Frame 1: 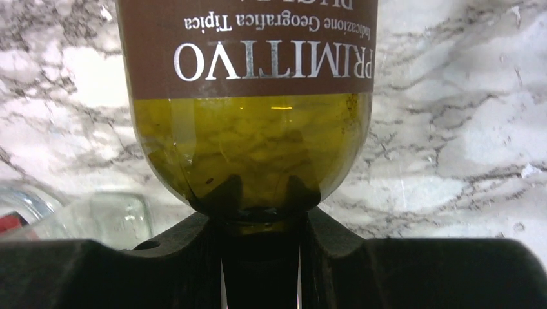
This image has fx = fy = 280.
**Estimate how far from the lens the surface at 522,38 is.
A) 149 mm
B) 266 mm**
A)

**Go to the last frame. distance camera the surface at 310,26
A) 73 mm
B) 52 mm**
A)

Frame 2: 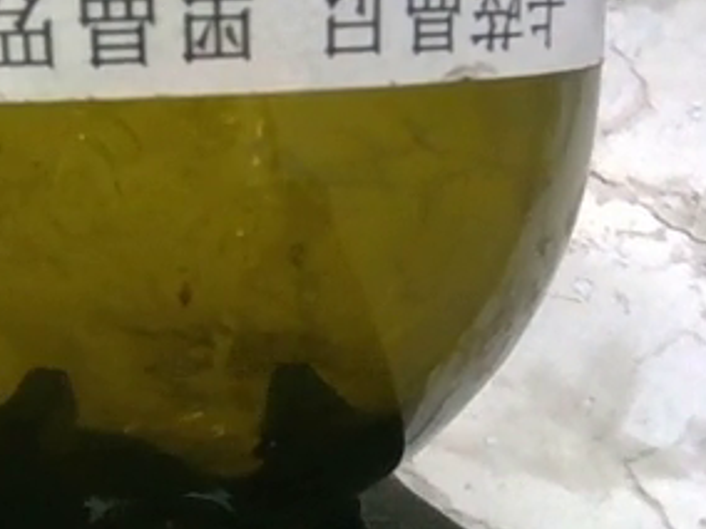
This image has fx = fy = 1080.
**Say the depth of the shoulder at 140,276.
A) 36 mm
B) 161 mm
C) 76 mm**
C)

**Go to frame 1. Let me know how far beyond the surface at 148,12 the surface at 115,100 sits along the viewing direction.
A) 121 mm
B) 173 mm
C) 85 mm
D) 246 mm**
A)

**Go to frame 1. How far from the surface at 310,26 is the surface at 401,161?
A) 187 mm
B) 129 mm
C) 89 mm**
B)

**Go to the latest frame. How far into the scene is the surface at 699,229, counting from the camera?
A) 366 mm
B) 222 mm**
A)

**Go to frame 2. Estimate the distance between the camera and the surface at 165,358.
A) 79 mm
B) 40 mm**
A)

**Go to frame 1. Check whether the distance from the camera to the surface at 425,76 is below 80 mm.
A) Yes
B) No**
B)

